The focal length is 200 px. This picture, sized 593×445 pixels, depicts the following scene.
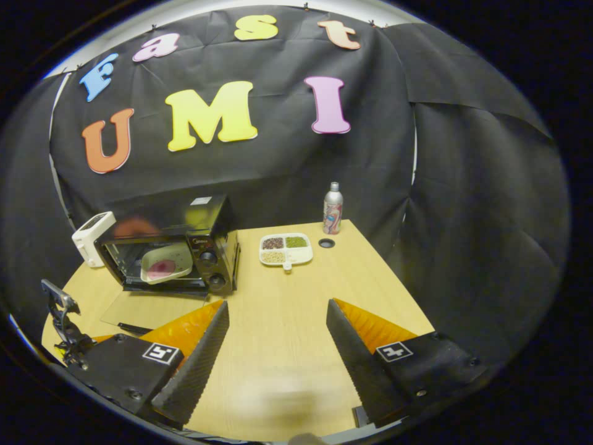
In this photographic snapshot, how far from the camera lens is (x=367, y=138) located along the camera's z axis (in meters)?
0.699

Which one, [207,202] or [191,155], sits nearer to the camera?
[207,202]

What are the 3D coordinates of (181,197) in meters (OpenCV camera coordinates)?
(-0.461, -0.119, 0.697)

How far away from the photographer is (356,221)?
86.7 centimetres

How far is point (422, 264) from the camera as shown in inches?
29.68

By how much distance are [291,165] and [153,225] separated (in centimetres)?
53.1

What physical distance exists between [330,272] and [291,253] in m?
0.129

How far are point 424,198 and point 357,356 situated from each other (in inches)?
33.86

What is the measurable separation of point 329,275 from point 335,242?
6.81 inches

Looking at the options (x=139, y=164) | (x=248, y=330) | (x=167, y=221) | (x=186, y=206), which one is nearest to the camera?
(x=248, y=330)

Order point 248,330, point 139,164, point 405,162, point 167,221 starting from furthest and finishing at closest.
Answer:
point 405,162, point 139,164, point 167,221, point 248,330

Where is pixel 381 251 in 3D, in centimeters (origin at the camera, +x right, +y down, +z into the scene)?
(45.2, 16.7, 96.9)

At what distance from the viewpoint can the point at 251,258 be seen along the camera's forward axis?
57.2 cm

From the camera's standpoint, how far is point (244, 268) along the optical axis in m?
0.526

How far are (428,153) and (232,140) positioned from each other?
2.608 feet

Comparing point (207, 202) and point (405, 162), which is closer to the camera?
point (207, 202)

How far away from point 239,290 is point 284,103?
717 mm

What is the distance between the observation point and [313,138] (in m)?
0.682

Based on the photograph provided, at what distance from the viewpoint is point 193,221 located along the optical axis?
0.381 m

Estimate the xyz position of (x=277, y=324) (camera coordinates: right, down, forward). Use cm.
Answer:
(-3.3, 23.6, 35.3)

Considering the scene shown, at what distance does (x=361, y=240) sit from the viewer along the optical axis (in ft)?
2.151

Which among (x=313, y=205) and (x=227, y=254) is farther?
(x=313, y=205)

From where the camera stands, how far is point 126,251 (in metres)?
0.408
